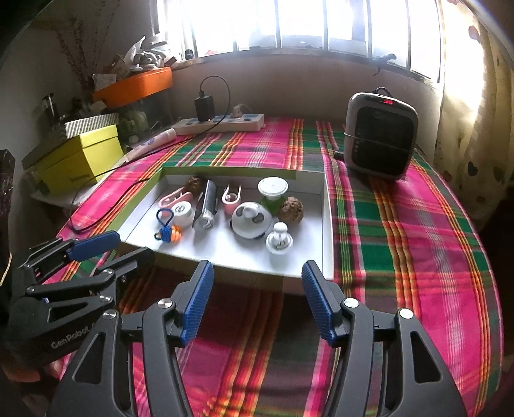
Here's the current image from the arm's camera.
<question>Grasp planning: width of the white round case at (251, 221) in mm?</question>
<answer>43mm</answer>
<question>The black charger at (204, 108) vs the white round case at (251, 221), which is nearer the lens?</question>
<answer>the white round case</answer>
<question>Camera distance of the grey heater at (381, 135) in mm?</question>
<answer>231mm</answer>
